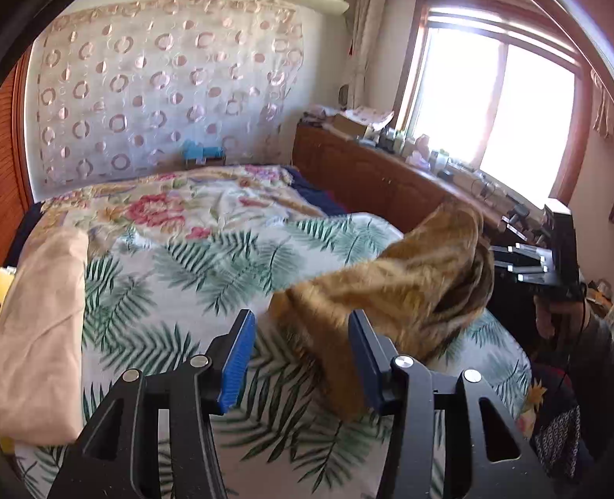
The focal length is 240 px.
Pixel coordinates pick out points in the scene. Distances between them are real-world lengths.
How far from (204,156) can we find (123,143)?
2.214 feet

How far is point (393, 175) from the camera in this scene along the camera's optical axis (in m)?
1.446

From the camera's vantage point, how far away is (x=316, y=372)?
20.5 cm

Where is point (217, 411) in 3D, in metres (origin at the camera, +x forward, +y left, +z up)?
(0.061, 0.029, -0.052)

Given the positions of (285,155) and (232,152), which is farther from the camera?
(285,155)

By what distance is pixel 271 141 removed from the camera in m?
2.017

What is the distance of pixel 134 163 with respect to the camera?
4.589 feet

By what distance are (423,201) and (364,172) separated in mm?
500

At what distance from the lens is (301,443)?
0.482ft

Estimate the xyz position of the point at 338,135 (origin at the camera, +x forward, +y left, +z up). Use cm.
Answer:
(174.2, -25.2, 90.3)

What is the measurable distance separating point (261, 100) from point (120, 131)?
3.799 ft

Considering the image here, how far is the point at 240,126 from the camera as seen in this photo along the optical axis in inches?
69.36

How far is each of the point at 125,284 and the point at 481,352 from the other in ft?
1.573

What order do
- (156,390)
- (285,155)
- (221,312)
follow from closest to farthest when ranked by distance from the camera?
(156,390) < (221,312) < (285,155)

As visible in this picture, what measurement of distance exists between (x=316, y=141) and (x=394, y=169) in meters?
0.826

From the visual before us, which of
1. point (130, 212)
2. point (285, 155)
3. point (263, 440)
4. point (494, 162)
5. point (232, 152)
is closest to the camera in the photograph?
point (263, 440)

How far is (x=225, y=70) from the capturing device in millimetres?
1391

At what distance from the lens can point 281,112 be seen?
1884 millimetres

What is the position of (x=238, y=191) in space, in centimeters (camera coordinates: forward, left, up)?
(106.8, 32.0, 27.4)

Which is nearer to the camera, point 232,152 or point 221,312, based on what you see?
point 221,312

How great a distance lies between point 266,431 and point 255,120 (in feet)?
6.898

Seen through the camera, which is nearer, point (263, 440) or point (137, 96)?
point (263, 440)

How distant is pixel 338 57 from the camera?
1779 millimetres
